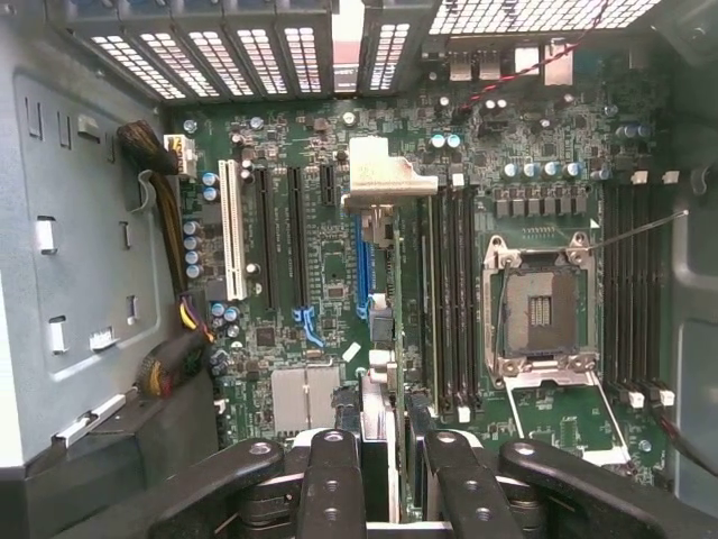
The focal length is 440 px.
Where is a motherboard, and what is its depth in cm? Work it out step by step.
Pixel: (475, 285)
Endpoints: (187, 267), (661, 267)
Apparent size = 661 − 187 = 474 px
Actual size ≈ 31.0 cm
Depth = focal length × actual size ÷ apparent size = 440 × 31.0 ÷ 474 = 28.8 cm
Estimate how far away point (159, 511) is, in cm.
7.7
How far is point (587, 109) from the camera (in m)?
0.285
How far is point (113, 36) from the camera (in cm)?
18.2
